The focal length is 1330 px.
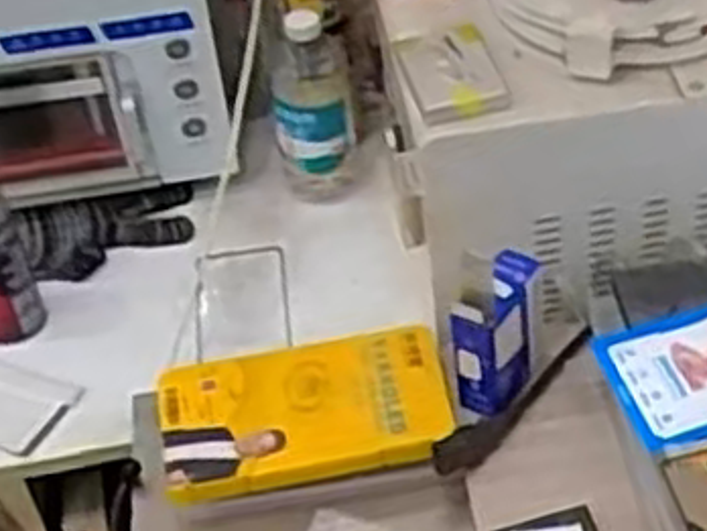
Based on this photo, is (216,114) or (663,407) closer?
(663,407)

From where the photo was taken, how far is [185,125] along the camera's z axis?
3.754 feet

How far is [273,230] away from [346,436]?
0.314 m

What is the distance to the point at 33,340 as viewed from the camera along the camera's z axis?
3.500ft

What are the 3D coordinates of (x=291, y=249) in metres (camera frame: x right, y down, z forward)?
(-0.052, -0.014, 1.137)

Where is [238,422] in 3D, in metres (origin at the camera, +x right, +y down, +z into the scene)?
(-0.077, 0.106, 0.909)

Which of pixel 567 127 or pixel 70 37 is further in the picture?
pixel 70 37

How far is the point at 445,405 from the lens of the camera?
2.932ft

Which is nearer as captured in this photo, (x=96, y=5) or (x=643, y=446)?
(x=643, y=446)

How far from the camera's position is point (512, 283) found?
2.834 ft

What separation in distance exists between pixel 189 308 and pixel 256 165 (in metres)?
0.226

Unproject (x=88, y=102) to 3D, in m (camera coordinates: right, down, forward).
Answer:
(-0.216, -0.133, 1.123)

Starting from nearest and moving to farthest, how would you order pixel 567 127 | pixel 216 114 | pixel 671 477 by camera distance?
pixel 671 477 < pixel 567 127 < pixel 216 114

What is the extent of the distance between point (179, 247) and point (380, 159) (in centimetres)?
20.7

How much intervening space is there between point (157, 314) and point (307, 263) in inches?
5.34

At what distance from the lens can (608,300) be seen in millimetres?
920

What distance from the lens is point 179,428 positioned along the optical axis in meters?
0.894

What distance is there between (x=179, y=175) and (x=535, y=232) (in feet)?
1.200

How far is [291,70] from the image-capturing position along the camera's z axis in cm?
114.6

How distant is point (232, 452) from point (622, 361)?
26.1cm

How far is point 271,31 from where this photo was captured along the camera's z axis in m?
1.181

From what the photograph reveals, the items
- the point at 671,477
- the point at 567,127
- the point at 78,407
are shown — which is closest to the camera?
the point at 671,477

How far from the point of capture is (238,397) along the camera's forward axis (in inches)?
35.76
